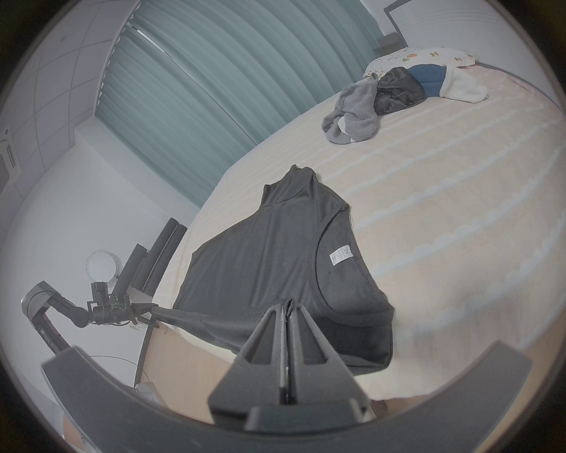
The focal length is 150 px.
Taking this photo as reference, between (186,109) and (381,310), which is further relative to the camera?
(186,109)

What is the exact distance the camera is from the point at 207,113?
4.393 feet

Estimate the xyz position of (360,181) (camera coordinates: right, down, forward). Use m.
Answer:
(0.147, -0.084, 0.260)

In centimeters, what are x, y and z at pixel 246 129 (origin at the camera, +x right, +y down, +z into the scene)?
(-39.0, -106.3, 146.2)

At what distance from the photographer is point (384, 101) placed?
0.31 m

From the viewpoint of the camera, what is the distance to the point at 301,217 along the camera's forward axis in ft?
0.99

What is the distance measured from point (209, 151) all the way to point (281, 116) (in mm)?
1010

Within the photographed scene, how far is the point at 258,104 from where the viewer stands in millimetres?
1254

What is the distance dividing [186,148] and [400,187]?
2.33 metres

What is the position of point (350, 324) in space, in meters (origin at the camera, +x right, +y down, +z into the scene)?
(0.074, 0.106, 0.140)

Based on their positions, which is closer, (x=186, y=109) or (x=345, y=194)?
(x=345, y=194)

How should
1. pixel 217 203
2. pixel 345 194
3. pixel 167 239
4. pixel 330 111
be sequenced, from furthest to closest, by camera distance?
pixel 167 239 > pixel 217 203 > pixel 330 111 > pixel 345 194

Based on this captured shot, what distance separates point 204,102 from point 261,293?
193.8cm

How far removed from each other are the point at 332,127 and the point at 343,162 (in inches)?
6.87

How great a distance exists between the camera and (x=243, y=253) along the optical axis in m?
0.36

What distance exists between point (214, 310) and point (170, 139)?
231.6 centimetres

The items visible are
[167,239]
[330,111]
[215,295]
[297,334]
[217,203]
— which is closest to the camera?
[297,334]

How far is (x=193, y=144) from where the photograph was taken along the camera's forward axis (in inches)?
64.91

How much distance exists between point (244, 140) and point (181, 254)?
139.8 cm

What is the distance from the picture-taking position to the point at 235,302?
27.2 centimetres

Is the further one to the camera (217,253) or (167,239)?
(167,239)

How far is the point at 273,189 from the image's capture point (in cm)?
45.0

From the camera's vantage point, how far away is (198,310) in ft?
1.09
